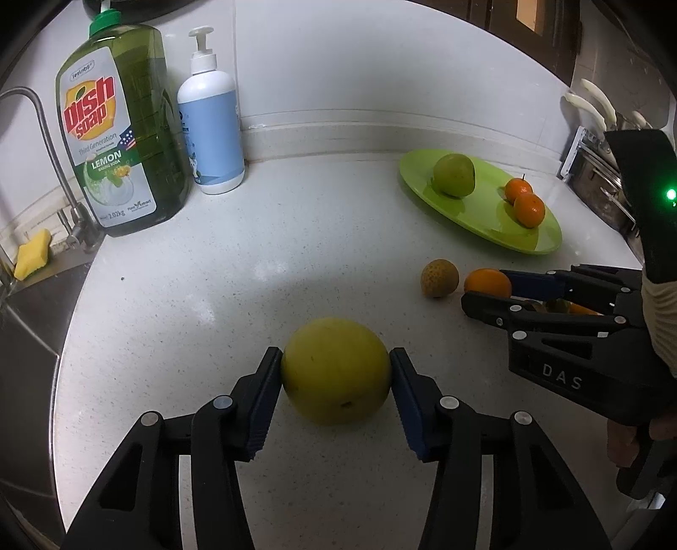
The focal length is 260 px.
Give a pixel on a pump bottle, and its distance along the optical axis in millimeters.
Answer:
(210, 127), 192 millimeters

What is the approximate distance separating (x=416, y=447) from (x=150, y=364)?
0.16m

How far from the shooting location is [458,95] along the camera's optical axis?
29.6 cm

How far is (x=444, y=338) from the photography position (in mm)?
157

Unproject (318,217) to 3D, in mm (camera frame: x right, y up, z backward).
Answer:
(-16, 64, -230)

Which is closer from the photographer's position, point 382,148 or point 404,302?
point 404,302

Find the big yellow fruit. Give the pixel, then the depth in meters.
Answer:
[335, 377], 0.093 meters

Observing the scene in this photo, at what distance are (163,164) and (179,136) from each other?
0.05m

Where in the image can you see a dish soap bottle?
[114, 127]

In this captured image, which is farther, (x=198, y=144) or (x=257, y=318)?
(x=198, y=144)

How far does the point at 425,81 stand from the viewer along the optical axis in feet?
0.90

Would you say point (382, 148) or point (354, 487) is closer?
point (354, 487)

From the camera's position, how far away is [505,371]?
0.464ft

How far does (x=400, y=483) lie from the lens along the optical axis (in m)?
0.10

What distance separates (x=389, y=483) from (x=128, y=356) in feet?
0.59

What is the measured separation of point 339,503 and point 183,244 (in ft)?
0.74

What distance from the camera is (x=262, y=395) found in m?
0.08

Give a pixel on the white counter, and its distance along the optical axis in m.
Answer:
[254, 254], 0.197 m

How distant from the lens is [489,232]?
20.8cm

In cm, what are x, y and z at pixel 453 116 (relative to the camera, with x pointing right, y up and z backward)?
(19.2, 28.2, -32.6)

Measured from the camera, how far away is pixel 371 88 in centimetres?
27.6
